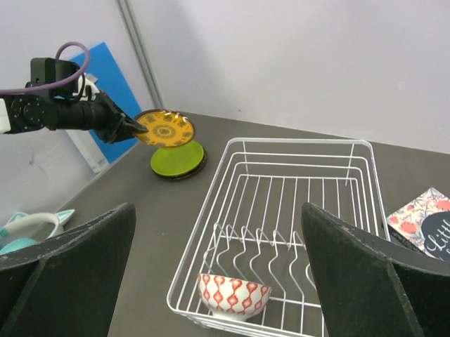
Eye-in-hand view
> Check: the patterned bowl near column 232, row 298 lies to the left of the end effector?
no
> Estimate how far the rack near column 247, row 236 sits to the left or right of the gripper tips. A rough figure will do.
Approximately 5 centimeters right.
> How far in front of the tool tip does the rack sit along the approach axis, ignoring sideways offset? A rough figure will do.
18 centimeters along the approach axis.
> Depth to the patterned bowl, please. A rough figure will do.
It's 37 centimeters away.
